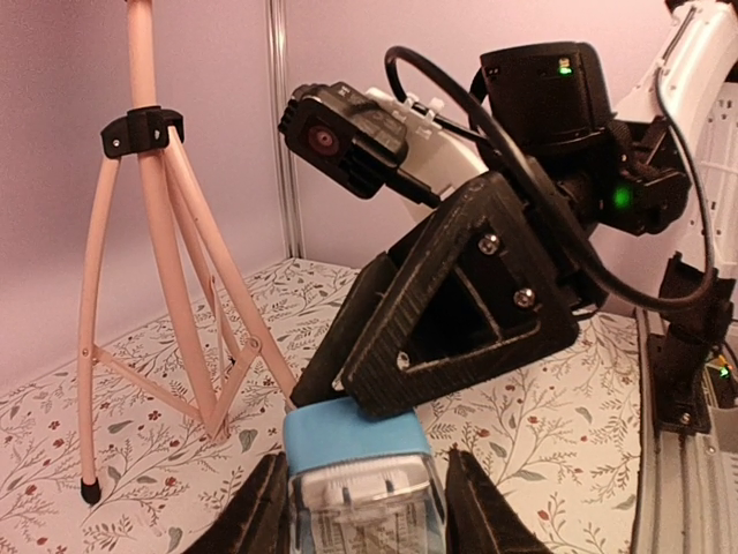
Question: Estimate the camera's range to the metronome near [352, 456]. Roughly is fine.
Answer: Approximately 3 in.

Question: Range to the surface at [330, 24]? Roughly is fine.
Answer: Roughly 27 in.

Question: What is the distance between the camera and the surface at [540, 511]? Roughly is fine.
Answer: I'd say 10 in.

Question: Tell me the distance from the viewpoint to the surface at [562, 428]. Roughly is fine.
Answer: Maybe 13 in.

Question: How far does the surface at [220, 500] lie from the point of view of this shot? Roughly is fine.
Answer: Around 11 in.

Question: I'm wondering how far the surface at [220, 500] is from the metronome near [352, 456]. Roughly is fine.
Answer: I get 11 in.

